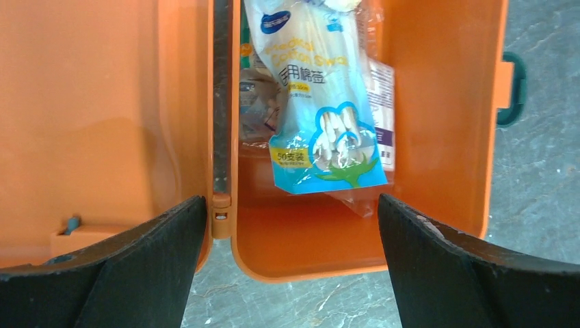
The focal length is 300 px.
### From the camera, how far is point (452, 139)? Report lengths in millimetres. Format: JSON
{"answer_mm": 210}

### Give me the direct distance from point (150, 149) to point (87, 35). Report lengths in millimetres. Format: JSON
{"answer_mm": 65}

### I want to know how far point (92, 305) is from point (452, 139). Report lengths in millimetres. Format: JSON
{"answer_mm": 220}

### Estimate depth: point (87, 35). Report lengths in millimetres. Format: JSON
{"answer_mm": 152}

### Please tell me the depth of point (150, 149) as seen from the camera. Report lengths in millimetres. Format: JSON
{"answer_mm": 164}

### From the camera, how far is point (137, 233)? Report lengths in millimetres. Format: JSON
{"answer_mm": 95}

